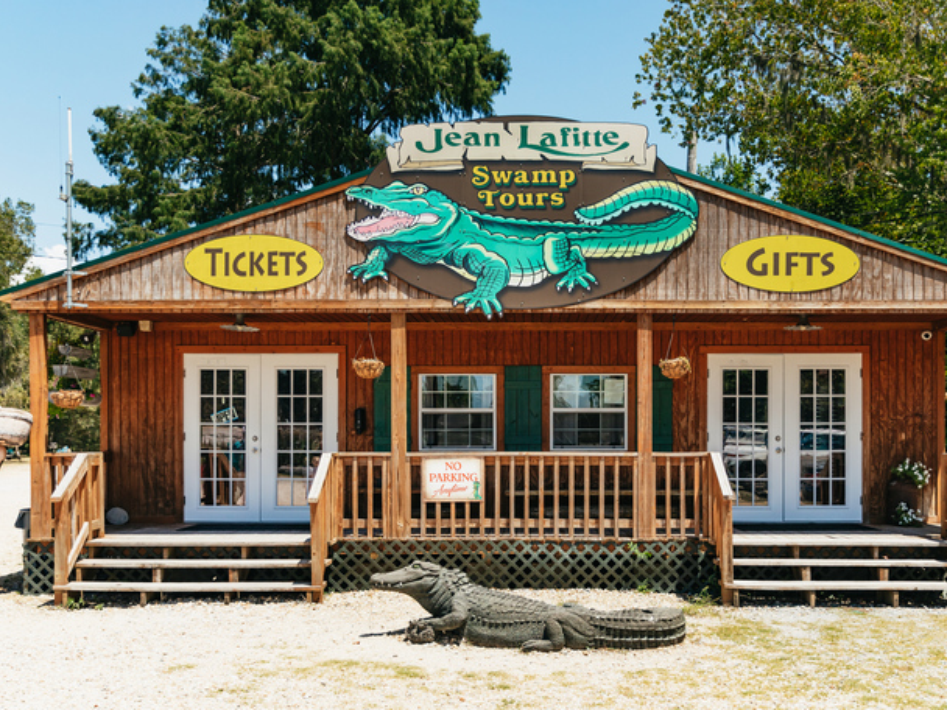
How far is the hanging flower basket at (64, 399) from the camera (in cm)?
947.7
